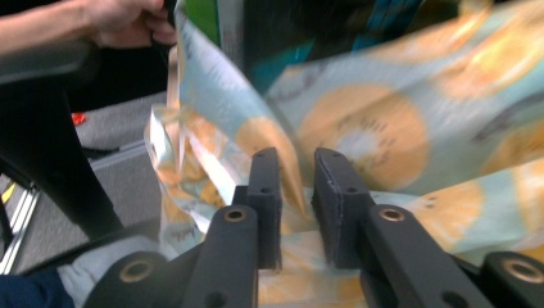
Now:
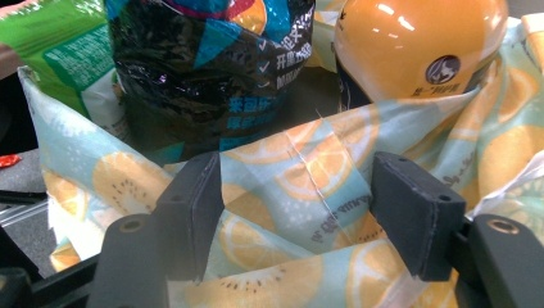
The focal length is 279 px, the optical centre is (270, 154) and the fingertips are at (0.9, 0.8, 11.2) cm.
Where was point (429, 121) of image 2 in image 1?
out of view
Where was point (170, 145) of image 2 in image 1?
[298, 44]
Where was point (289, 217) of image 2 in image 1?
[442, 121]
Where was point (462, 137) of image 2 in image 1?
out of view
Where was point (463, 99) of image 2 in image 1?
out of view
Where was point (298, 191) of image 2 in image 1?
[453, 90]
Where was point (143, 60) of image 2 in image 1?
out of view
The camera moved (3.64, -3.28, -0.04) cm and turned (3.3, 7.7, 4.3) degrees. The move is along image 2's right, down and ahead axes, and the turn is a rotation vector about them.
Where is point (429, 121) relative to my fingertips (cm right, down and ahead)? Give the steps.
Same point in image 1: out of view, so can't triangulate
Depth by eye ≈ 8.9 cm
Right of the camera = (x − centre x) × depth / focal length = (429 − 270) × 8.9 / 279 = 5.1 cm
Down from the camera = (y − centre y) × depth / focal length = (121 − 154) × 8.9 / 279 = -1.1 cm
Offset = (right, down, depth) − fingertips = (5.1, -1.1, 8.9) − (0.9, 0.8, 11.2) = (4.2, -1.9, -2.3) cm
Between the fingers? no
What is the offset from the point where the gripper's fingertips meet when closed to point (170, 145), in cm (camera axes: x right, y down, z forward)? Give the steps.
Same point in image 1: (298, 44)
Lens distortion: small
Without the rotation = (298, 44) rotated by (-3.3, -7.7, -4.3) degrees = (253, 62)
Shift in x = 253 − 170 = 83 px
Pixels from centre = 253 − 270 = -17 px
Depth = (focal length × move right − pixels from centre × move ahead) / shift = (279 × 3.64 − (-17) × (-0.04)) / 83 = (1015.56 − 0.68) / 83 = 1014.88 / 83 = 12.2 cm
Right of the camera = (x − centre x) × depth / focal length = (170 − 270) × 12.2 / 279 = -4.4 cm
Down from the camera = (y − centre y) × depth / focal length = (145 − 154) × 12.2 / 279 = -0.4 cm
Offset = (right, down, depth) − fingertips = (-4.4, -0.4, 12.2) − (0.9, 0.8, 11.2) = (-5.3, -1.2, 1.0) cm
Between the fingers? no
